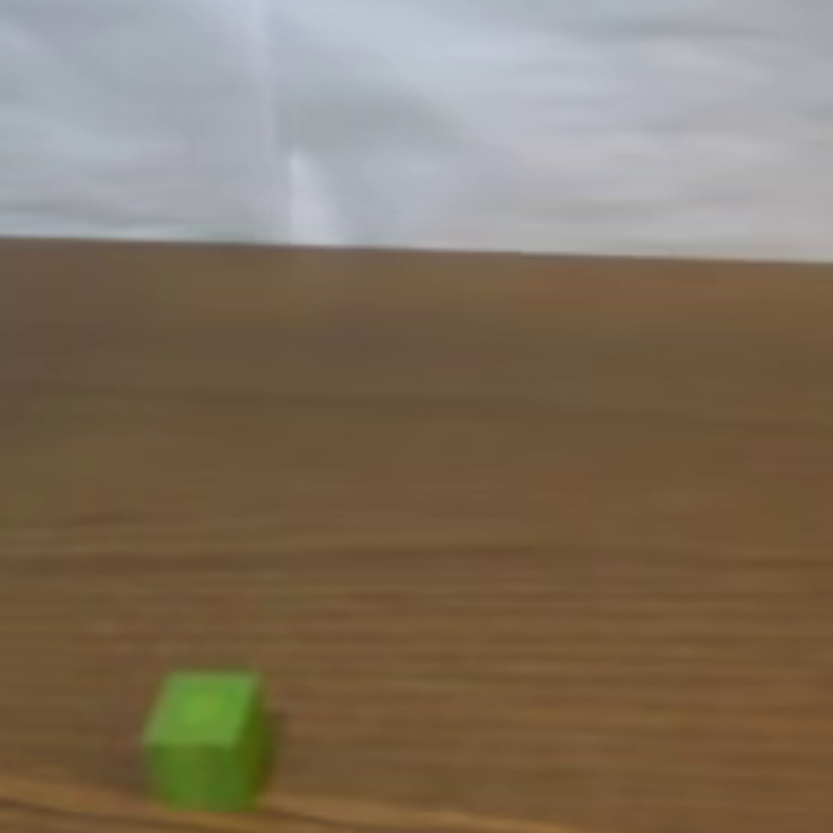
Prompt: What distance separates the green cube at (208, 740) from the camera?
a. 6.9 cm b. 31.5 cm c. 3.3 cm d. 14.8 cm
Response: b

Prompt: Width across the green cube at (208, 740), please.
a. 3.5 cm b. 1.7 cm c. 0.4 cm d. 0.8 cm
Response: a

